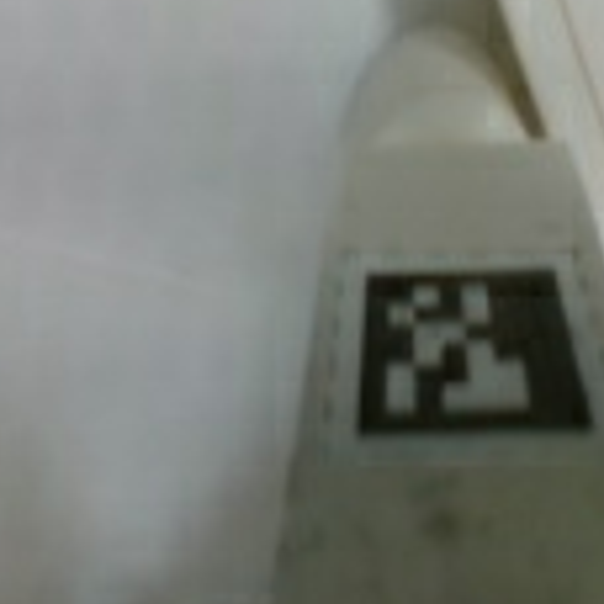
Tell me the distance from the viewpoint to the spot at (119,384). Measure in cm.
15.7 cm.
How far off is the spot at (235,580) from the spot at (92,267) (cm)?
4.3 cm.
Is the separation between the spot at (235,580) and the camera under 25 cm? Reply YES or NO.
YES.
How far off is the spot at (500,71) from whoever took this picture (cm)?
13.4 cm.
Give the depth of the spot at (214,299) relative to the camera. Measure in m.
0.153 m.
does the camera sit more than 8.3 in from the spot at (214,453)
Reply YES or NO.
NO.
